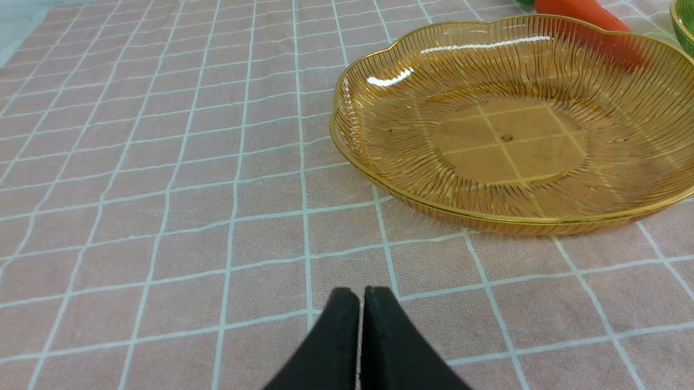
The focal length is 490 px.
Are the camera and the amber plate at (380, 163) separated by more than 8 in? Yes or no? yes
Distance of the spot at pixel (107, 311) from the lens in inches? 11.2 in
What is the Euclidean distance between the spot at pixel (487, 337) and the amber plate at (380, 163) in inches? 5.8 in
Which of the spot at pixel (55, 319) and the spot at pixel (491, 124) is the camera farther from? the spot at pixel (491, 124)
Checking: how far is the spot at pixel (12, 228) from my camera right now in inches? 13.7 in
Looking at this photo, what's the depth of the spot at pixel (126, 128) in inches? 17.0 in
